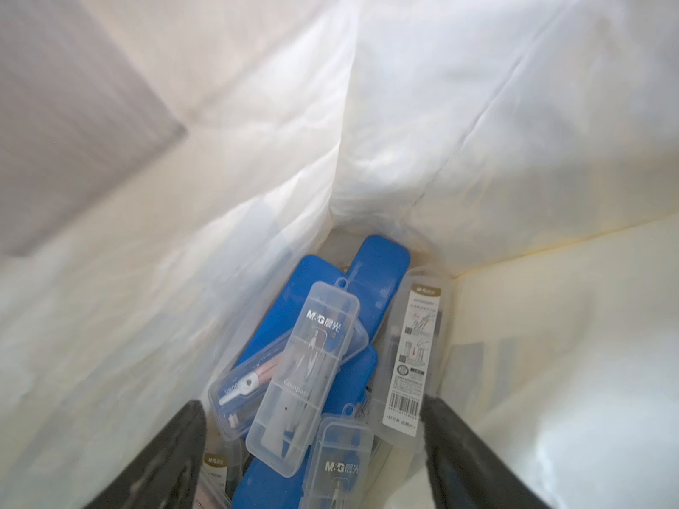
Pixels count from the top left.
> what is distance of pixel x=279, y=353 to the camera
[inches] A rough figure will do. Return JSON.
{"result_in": 9}
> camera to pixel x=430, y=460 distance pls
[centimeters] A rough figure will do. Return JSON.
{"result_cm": 9}
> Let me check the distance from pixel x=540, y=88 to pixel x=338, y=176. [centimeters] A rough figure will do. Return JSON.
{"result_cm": 11}
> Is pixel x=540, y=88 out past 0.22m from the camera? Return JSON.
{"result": false}
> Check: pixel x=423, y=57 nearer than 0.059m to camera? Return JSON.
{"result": false}
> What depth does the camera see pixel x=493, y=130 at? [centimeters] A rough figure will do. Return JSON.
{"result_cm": 12}
